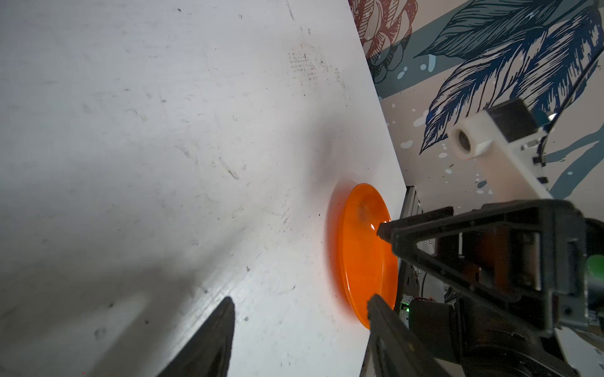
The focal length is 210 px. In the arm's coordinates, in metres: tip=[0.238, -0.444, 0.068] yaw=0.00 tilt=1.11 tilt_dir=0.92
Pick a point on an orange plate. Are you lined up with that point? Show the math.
Orange plate: at (368, 261)
Where the gripper would land if lowered vertically: (232, 293)
Error right in the image ≈ 0.184 m
Error up in the image ≈ 0.016 m
Image right, in the arm's axes = (cos(yaw), sin(yaw)) = (cos(0.00), sin(0.00)) = (1.000, 0.000)
Image up, in the arm's axes = (-sin(yaw), cos(yaw)) = (0.000, 1.000)
Move = error right * image right + error up * image up = 0.184 * (1.000, 0.000) + 0.016 * (0.000, 1.000) = (0.184, 0.016) m
Target = tip + move = (0.238, -0.444) + (0.184, 0.016) = (0.422, -0.428) m
Distance to move = sqrt(0.184^2 + 0.016^2) = 0.185 m
Lined up (within 0.02 m)? 0.185 >= 0.02, so no
